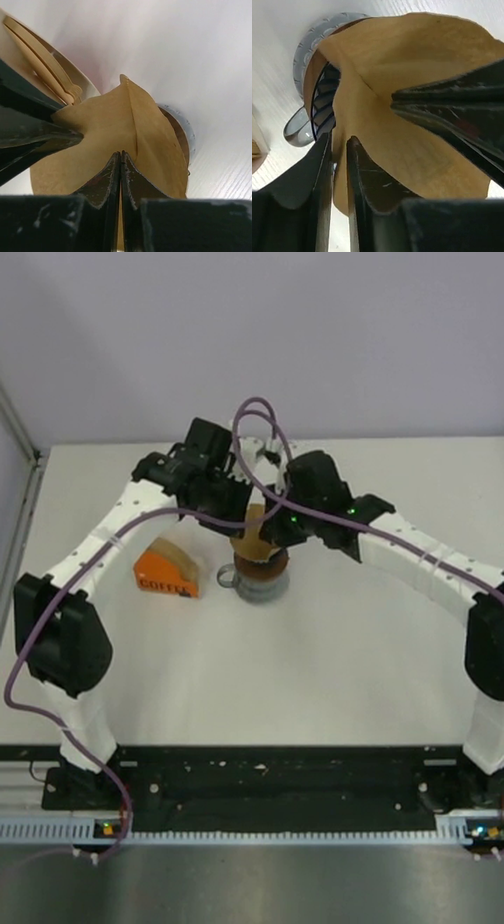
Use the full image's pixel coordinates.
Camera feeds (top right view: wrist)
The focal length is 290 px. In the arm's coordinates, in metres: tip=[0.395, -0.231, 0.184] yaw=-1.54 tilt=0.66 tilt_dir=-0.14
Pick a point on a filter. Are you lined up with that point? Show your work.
Filter: at (407, 75)
Going straight down, the gripper lands at: (338, 142)
Error right in the picture ≈ 0.040 m
Error up in the picture ≈ 0.032 m
Picture right, in the arm's axes = (cos(yaw), sin(yaw)) = (cos(-1.54), sin(-1.54)) = (0.031, -1.000)
Picture up, in the arm's axes = (-sin(yaw), cos(yaw)) = (1.000, 0.031)
Move = error right · picture right + error up · picture up = 0.040 · (0.031, -1.000) + 0.032 · (1.000, 0.031) = (0.033, -0.039) m
Target = tip + move = (0.395, -0.231) + (0.033, -0.039) = (0.428, -0.270) m
Distance to move = √(0.033² + (-0.039)²) = 0.051 m
Lined up (within 0.02 m)? 0.051 ≥ 0.02, so no
